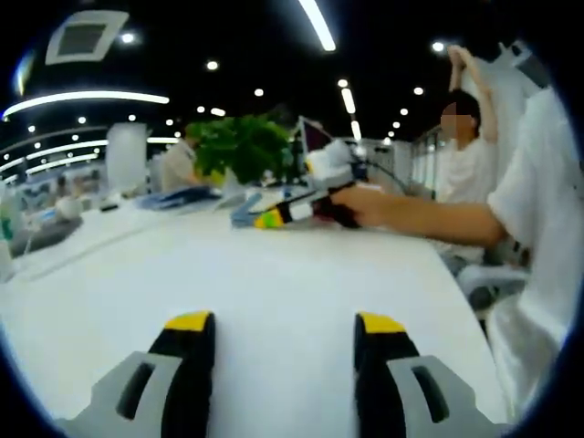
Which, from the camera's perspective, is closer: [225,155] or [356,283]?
[356,283]

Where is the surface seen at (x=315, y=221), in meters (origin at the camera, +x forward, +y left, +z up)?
(0.376, -0.045, 0.009)

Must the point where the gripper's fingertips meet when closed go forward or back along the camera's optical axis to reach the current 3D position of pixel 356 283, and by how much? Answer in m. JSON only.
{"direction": "forward", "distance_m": 0.044}

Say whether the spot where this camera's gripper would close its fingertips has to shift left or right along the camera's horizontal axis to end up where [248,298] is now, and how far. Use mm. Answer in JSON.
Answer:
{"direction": "left", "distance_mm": 32}

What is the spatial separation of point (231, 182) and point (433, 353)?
53.4cm

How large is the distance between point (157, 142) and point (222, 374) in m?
6.02

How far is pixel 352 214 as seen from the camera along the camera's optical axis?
314 millimetres

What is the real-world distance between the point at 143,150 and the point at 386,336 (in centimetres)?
578.8

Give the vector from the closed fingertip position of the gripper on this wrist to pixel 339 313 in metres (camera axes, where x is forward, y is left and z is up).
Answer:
(0.005, -0.037, -0.013)

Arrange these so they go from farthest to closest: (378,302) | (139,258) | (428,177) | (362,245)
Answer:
(428,177) → (362,245) → (139,258) → (378,302)

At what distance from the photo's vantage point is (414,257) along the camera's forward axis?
0.21 meters

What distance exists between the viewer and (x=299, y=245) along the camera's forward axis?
0.842ft

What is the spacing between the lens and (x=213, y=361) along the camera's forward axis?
81mm

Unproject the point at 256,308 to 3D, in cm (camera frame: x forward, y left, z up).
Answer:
(13.3, 2.6, -6.1)

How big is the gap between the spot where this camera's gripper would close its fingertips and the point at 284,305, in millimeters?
18

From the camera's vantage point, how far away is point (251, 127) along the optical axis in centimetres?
46.6

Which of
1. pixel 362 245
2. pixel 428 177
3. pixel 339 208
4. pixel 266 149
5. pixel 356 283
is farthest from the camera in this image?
pixel 428 177

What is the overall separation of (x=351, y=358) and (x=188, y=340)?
8.7 cm

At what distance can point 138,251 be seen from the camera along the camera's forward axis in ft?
0.69

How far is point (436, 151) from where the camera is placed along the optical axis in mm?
3656

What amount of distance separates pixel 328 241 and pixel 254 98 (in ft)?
15.94

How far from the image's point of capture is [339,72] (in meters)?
2.71

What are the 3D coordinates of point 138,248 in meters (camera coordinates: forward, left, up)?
(0.218, 0.224, -0.033)

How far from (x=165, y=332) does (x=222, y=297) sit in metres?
0.07

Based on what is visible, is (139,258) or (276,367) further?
(139,258)

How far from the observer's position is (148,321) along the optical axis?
10.0cm

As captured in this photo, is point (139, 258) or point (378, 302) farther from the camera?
point (139, 258)
